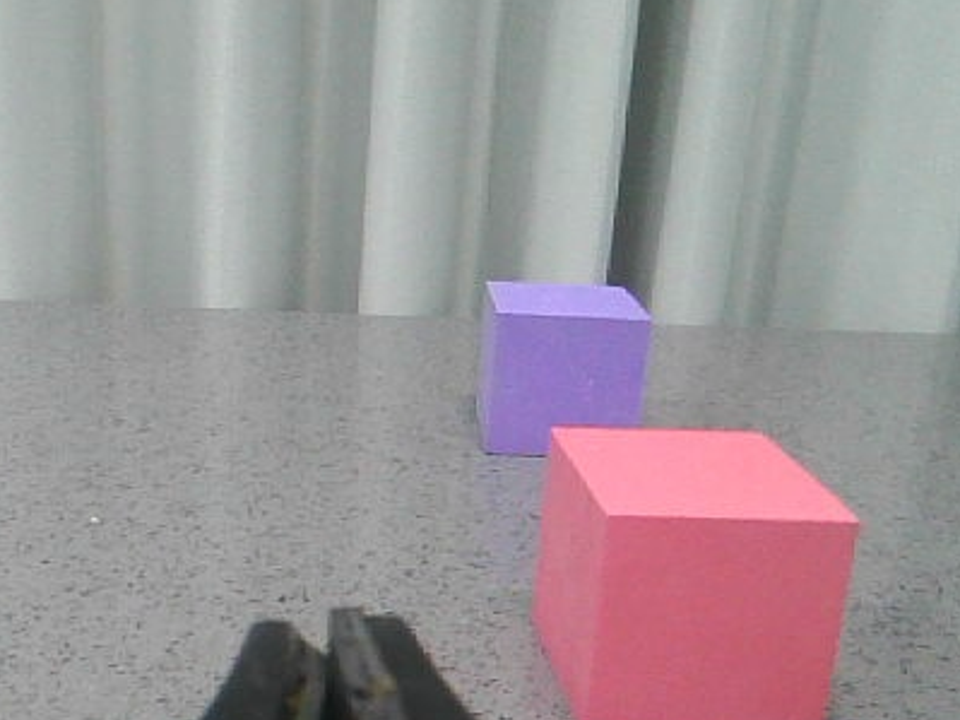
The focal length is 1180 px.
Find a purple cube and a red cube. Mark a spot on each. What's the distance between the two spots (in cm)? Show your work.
Purple cube: pixel (561, 369), depth ≈ 46.8 cm
Red cube: pixel (694, 586), depth ≈ 27.7 cm
Offset across the image ≈ 6.1 cm
Depth offset = 46.8 - 27.7 = 19.1 cm
Straight-line distance = √(offset across the image² + depth offset²) = √(6.1² + 19.1²) = 20.1 cm
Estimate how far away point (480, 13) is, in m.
0.669
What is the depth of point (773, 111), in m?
0.695
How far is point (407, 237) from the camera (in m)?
0.690
